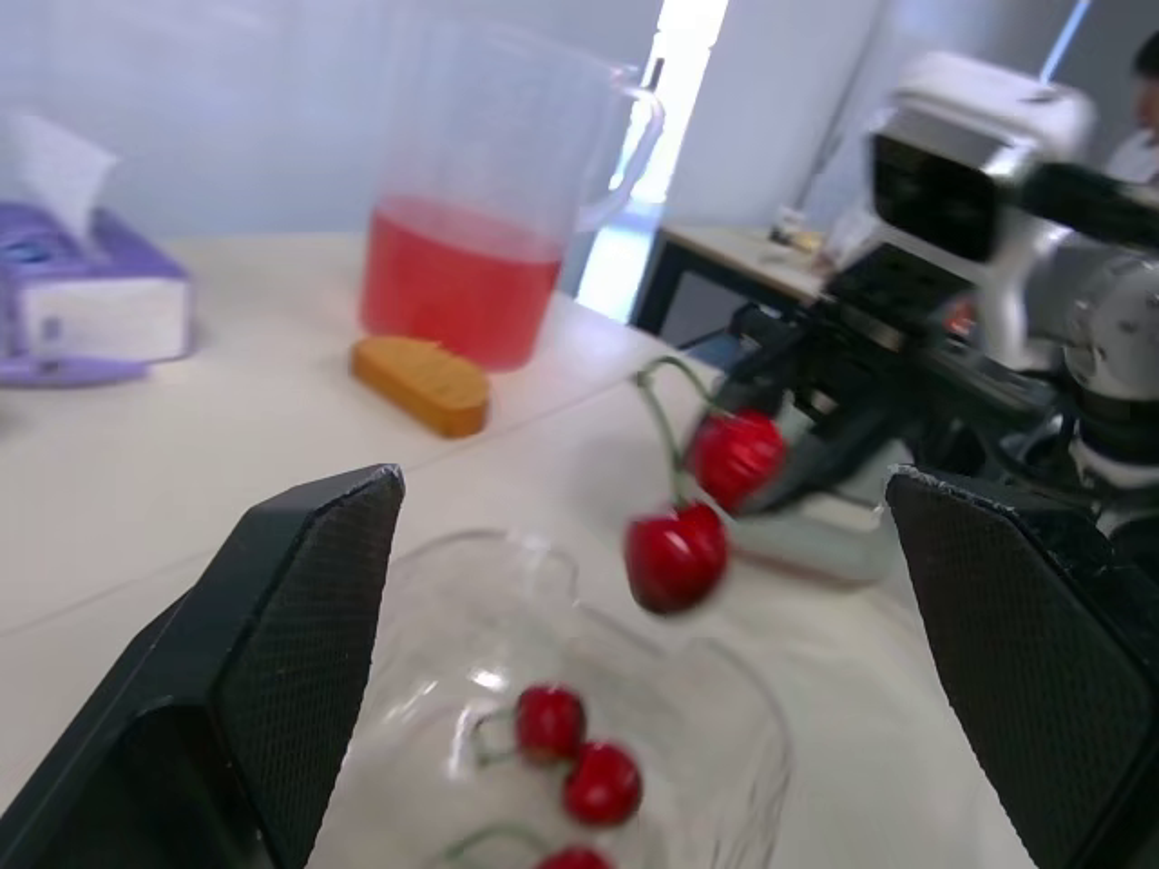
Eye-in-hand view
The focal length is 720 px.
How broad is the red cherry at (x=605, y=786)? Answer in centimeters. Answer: My estimate is 2.9 cm.
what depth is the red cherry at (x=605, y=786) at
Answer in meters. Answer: About 0.261 m from the camera.
